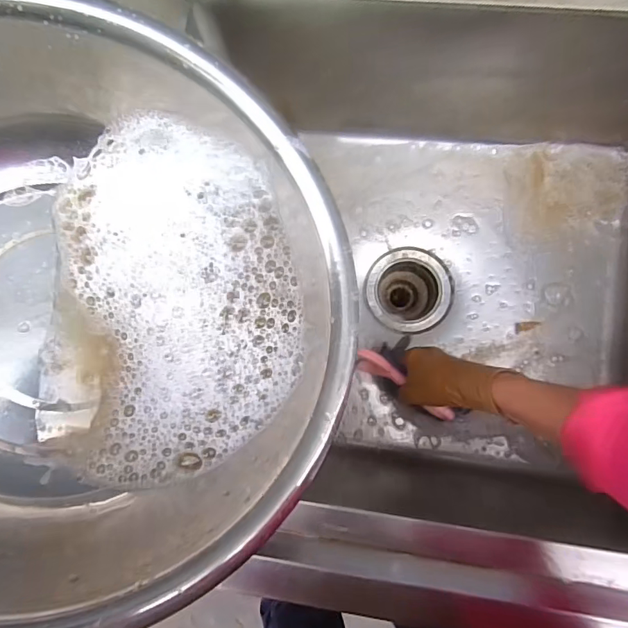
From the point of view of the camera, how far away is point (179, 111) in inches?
12.79

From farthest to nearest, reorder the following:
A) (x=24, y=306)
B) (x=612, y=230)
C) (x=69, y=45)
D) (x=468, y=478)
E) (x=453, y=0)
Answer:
(x=612, y=230) > (x=468, y=478) > (x=453, y=0) > (x=24, y=306) > (x=69, y=45)

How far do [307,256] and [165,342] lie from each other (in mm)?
123

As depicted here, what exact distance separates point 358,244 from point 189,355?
0.347 meters

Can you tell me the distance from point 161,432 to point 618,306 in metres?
0.550

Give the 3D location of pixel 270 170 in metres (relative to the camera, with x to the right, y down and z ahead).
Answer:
(-0.033, -0.105, 0.335)

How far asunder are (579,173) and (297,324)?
46.3 cm

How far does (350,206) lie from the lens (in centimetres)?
62.5

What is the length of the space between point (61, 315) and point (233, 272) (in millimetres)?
133

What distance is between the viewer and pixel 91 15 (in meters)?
0.261

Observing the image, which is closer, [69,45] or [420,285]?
[69,45]

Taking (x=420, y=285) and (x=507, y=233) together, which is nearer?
(x=507, y=233)

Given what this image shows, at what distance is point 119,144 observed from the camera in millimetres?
346

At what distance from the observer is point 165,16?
402mm

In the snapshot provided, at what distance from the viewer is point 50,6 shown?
0.818ft

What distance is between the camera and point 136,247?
0.343 meters

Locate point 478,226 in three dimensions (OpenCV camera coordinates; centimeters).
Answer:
(21.0, -11.3, 61.2)

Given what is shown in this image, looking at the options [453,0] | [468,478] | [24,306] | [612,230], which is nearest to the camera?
[24,306]

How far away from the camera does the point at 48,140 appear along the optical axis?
328 millimetres

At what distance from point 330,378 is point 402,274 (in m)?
0.399

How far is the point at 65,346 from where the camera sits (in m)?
0.337

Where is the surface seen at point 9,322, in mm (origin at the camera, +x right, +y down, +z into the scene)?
(-219, 6, 321)

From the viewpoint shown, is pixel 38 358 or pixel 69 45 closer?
pixel 69 45
